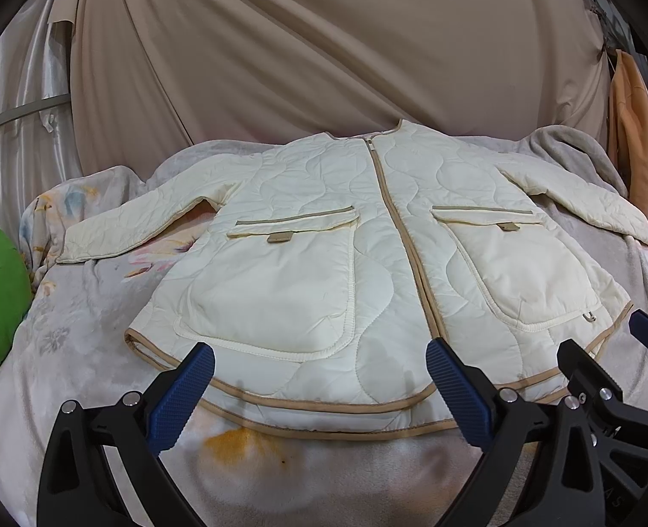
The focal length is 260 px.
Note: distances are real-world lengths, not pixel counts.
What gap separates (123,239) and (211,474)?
444mm

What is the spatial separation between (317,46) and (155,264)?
0.53 m

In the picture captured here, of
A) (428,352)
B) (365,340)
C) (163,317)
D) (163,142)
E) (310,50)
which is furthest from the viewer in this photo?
(163,142)

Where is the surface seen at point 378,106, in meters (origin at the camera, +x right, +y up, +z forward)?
(0.129, 0.370, 0.534)

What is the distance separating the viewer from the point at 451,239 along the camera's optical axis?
261mm

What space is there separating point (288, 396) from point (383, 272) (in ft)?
0.44

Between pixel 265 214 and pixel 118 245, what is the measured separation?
301 millimetres

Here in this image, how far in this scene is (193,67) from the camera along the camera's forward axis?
0.44m

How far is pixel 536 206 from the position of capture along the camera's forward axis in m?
0.32

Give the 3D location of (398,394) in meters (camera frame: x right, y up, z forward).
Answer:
(0.045, -0.077, 0.138)

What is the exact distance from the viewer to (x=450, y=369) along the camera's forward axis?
87 millimetres

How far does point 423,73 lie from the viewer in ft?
1.51

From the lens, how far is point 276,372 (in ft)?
0.53

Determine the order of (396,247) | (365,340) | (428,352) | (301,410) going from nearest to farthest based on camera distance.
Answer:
(428,352) → (301,410) → (365,340) → (396,247)

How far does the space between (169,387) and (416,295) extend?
0.607 feet

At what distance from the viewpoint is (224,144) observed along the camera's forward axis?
555 millimetres

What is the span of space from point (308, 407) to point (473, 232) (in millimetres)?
246

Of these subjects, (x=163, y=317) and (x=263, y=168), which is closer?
(x=163, y=317)

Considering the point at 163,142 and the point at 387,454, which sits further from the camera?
the point at 163,142

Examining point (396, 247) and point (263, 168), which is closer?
point (396, 247)

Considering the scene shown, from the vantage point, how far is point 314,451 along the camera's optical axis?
0.13 meters

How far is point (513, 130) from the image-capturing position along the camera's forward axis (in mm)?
529

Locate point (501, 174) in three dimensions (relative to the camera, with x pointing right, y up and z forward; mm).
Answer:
(314, 158, 371)
